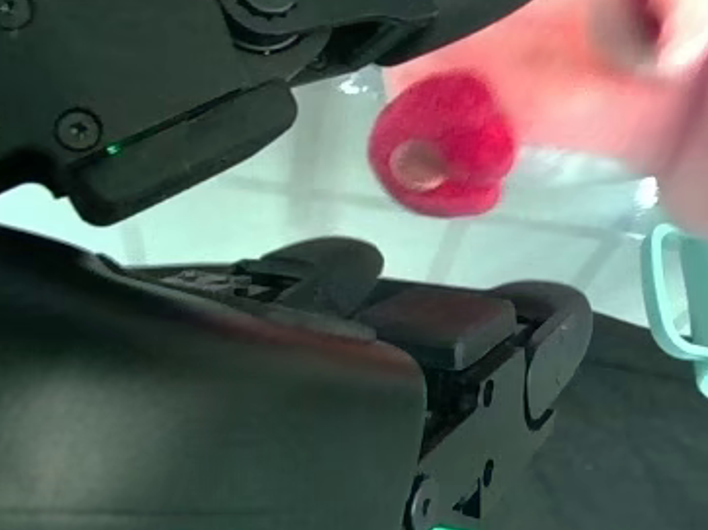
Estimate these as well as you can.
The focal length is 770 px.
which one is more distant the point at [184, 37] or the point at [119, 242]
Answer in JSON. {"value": "point at [119, 242]"}
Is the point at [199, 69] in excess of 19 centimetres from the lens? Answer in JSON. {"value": false}
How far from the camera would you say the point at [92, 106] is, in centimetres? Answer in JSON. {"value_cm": 7.6}
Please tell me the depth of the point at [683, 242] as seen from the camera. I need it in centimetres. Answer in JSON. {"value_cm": 35.9}
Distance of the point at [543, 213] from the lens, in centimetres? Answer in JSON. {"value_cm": 40.1}
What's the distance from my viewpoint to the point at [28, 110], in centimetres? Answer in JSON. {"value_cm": 7.3}
